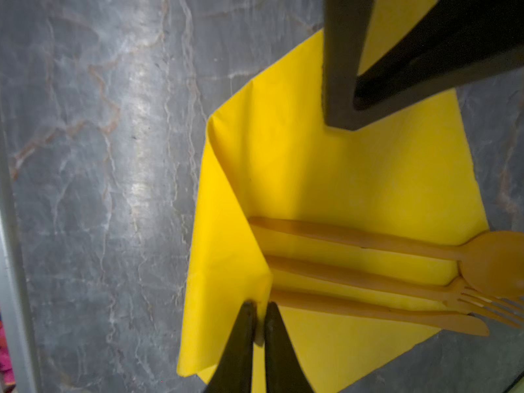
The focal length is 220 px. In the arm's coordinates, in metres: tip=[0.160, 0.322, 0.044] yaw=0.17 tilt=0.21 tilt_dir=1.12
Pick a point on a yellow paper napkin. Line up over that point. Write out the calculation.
Yellow paper napkin: at (365, 183)
Going straight down, the gripper lands at: (248, 266)
Gap right in the image ≈ 0.062 m
Gap up in the image ≈ 0.044 m
Image right, in the arm's axes = (cos(yaw), sin(yaw)) = (cos(0.17), sin(0.17)) = (0.986, 0.169)
Image up, in the arm's axes = (-sin(yaw), cos(yaw)) = (-0.169, 0.986)
Move = gap right × image right + gap up × image up = 0.062 × (0.986, 0.169) + 0.044 × (-0.169, 0.986) = (0.054, 0.054) m
Target = tip + move = (0.160, 0.322) + (0.054, 0.054) = (0.214, 0.376) m
Distance to move = √(0.054² + 0.054²) = 0.076 m
Lined up to begin with (within 0.02 m)? 0.076 ≥ 0.02, so no
